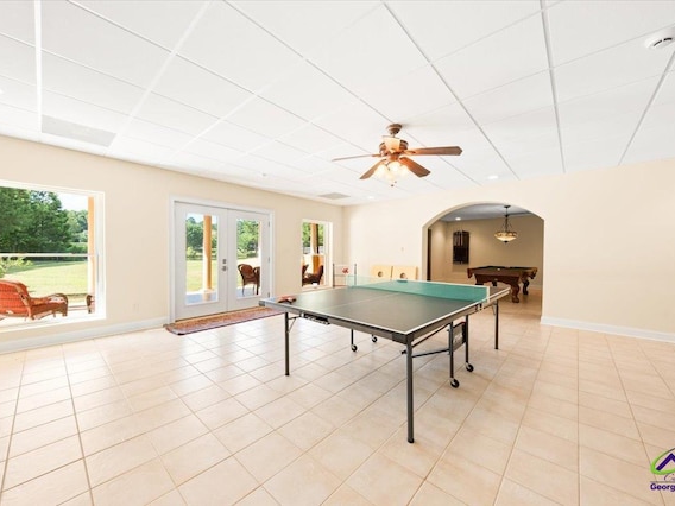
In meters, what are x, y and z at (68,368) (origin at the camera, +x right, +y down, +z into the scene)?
(-3.01, 1.29, 3.02)

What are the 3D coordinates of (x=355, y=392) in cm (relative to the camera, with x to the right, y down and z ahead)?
(17, 131, 260)

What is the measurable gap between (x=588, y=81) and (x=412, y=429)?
10.0ft

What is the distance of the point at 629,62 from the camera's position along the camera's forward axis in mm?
2055

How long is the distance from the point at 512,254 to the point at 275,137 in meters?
10.4

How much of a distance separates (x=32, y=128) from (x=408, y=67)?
4260 millimetres

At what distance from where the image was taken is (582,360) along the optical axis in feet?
11.3

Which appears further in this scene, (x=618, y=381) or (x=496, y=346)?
(x=496, y=346)

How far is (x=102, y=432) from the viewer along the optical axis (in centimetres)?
199

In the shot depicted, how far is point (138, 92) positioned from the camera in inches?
95.1

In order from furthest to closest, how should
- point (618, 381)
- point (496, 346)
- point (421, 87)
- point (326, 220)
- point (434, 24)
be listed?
point (326, 220)
point (496, 346)
point (618, 381)
point (421, 87)
point (434, 24)

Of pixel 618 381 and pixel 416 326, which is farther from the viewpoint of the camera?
pixel 618 381

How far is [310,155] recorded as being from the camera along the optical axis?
3976mm

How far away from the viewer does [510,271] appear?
7.63 meters

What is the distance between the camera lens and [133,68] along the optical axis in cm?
210

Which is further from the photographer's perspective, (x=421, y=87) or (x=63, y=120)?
(x=63, y=120)

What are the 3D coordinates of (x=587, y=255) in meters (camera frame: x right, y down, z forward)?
(4.24, 0.05, 4.81)

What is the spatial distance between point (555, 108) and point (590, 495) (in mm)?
3056

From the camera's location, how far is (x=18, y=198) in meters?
4.85

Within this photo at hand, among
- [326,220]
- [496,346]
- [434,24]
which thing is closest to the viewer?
[434,24]

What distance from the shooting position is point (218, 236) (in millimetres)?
5601

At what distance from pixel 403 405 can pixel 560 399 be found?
4.66ft

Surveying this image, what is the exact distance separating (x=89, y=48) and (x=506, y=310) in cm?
755
